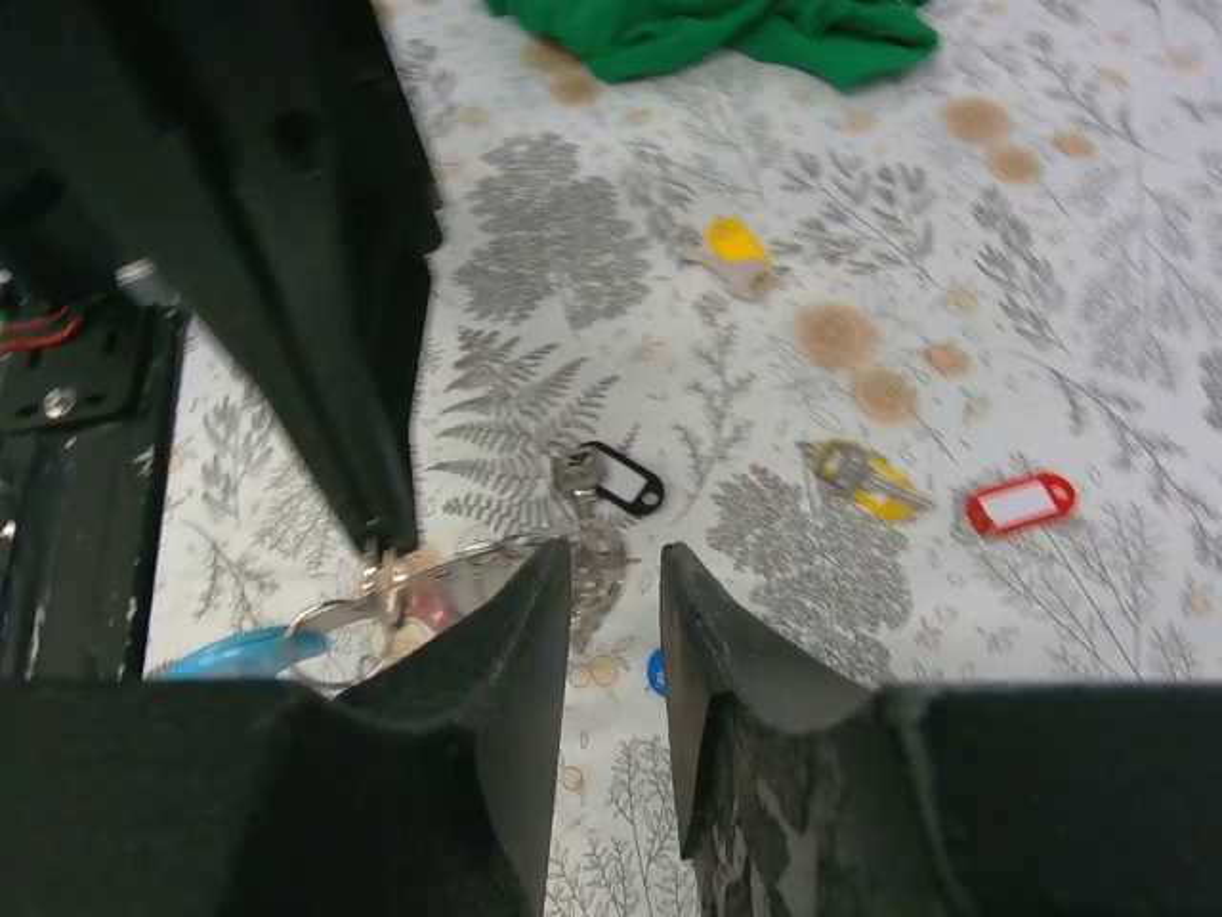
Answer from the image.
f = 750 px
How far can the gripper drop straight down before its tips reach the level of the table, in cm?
approximately 16.7 cm
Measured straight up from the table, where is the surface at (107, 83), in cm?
approximately 23.9 cm
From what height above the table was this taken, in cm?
approximately 30.9 cm
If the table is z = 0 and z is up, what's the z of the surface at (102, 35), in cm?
approximately 24.4 cm
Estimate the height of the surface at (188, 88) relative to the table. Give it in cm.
approximately 23.3 cm
